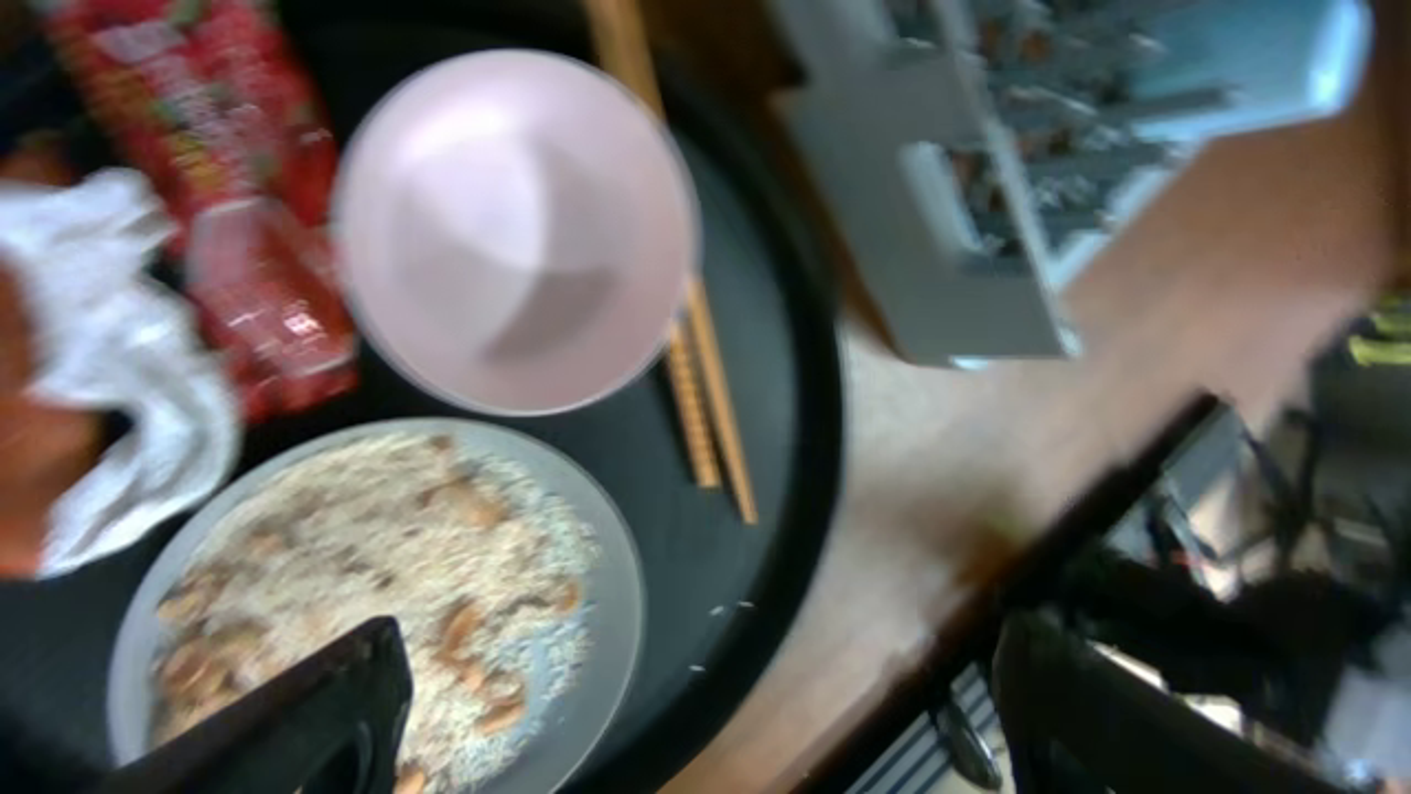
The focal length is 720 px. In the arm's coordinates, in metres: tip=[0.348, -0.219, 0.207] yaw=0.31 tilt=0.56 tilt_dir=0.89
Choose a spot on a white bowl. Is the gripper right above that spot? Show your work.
White bowl: at (516, 212)
Going straight down, the gripper lands at: (455, 404)
Error right in the picture ≈ 0.026 m
Error up in the picture ≈ 0.075 m
Picture right, in the arm's axes = (cos(yaw), sin(yaw)) = (cos(0.31), sin(0.31)) = (0.952, 0.305)
Picture up, in the arm's axes = (-sin(yaw), cos(yaw)) = (-0.305, 0.952)
Move = error right × picture right + error up × picture up = 0.026 × (0.952, 0.305) + 0.075 × (-0.305, 0.952) = (0.002, 0.079) m
Goal = tip + move = (0.348, -0.219) + (0.002, 0.079) = (0.350, -0.140) m
Distance to move = √(0.002² + 0.079²) = 0.079 m
Lined up (within 0.02 m)? 0.079 ≥ 0.02, so no
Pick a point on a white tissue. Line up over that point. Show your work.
White tissue: at (124, 360)
Going straight down, the gripper lands at: (455, 404)
Error right in the picture ≈ -0.097 m
Error up in the picture ≈ 0.024 m
Picture right, in the arm's axes = (cos(yaw), sin(yaw)) = (cos(0.31), sin(0.31)) = (0.952, 0.305)
Picture up, in the arm's axes = (-sin(yaw), cos(yaw)) = (-0.305, 0.952)
Move = error right × picture right + error up × picture up = -0.097 × (0.952, 0.305) + 0.024 × (-0.305, 0.952) = (-0.100, -0.007) m
Goal = tip + move = (0.348, -0.219) + (-0.100, -0.007) = (0.248, -0.226) m
Distance to move = √((-0.100)² + (-0.007)²) = 0.100 m
Lined up to begin with (within 0.02 m)? 0.100 ≥ 0.02, so no
